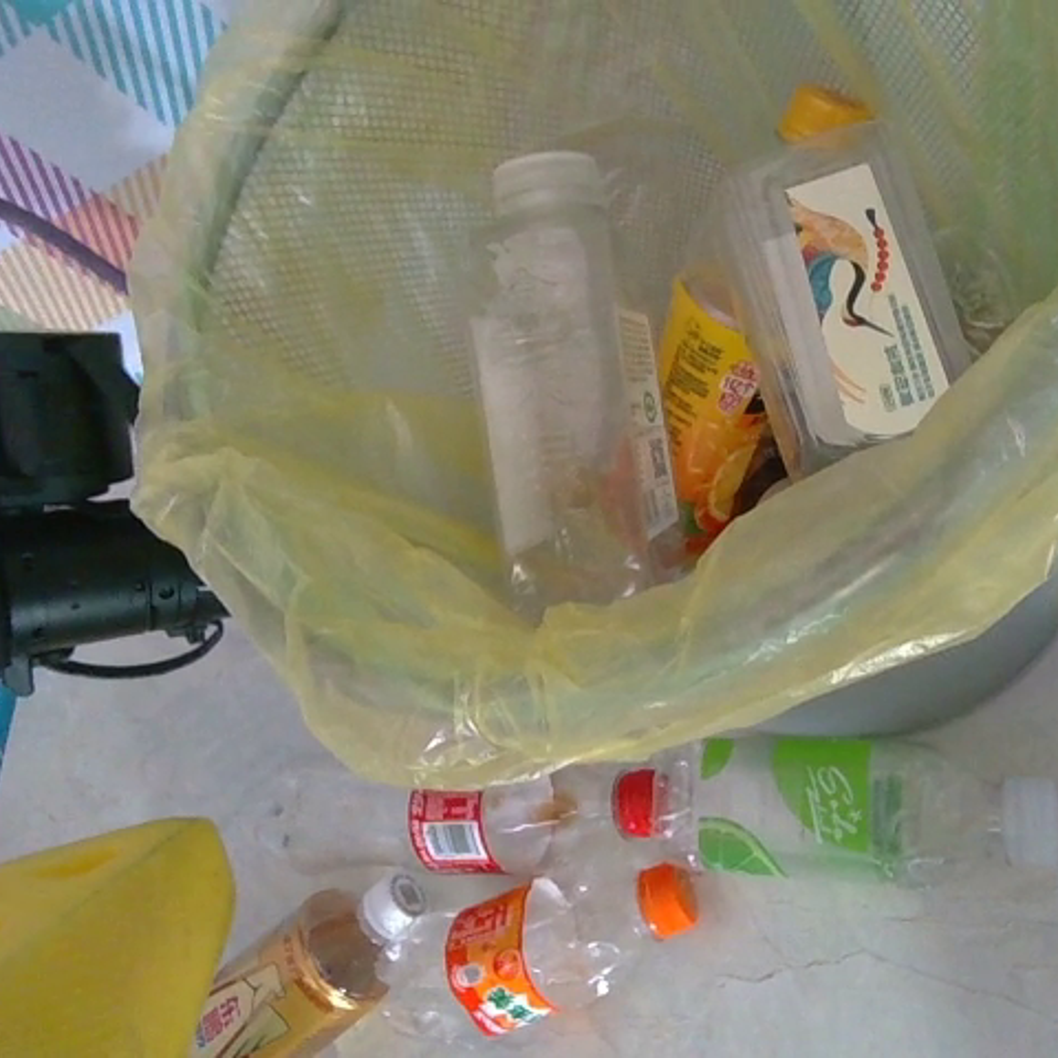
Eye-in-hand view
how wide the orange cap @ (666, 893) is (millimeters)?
25 mm

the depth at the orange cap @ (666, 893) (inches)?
15.3 in

